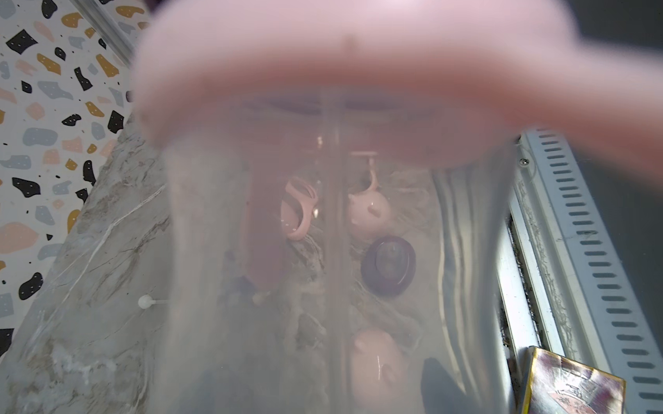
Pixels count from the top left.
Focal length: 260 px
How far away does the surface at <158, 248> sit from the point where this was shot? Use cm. The surface at <158, 248> is at a depth of 41.2 cm.
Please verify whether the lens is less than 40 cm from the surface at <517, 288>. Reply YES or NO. YES
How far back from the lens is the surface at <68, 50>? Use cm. The surface at <68, 50> lies at roughly 54.5 cm from the camera.
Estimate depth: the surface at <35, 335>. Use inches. The range from the camera to the surface at <35, 335> is 14.8 in.
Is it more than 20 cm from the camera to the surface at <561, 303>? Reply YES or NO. YES
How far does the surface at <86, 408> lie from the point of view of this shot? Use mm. The surface at <86, 408> appears at a camera distance of 303 mm.
